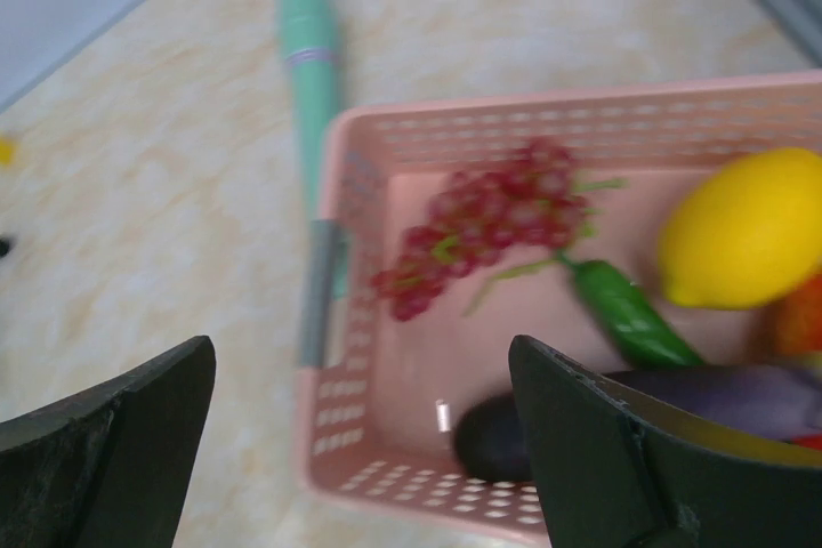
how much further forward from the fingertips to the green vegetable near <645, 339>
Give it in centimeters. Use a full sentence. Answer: Only counting the approach direction, the green vegetable near <645, 339> is forward of the fingertip plane by 5.9 centimeters.
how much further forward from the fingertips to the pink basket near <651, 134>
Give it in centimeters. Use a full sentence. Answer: Only counting the approach direction, the pink basket near <651, 134> is forward of the fingertip plane by 14.6 centimeters.
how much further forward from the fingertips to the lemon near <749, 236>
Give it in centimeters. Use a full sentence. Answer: Only counting the approach direction, the lemon near <749, 236> is forward of the fingertip plane by 7.5 centimeters.
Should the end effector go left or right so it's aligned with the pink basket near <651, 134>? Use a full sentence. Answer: Relative to the end effector, the pink basket near <651, 134> falls on the right.
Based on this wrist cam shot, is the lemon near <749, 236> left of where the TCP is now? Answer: Nope.
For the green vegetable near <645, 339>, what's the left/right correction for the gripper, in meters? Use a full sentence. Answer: The off-center distance of the green vegetable near <645, 339> from the gripper centerline is 0.145 meters to the right.
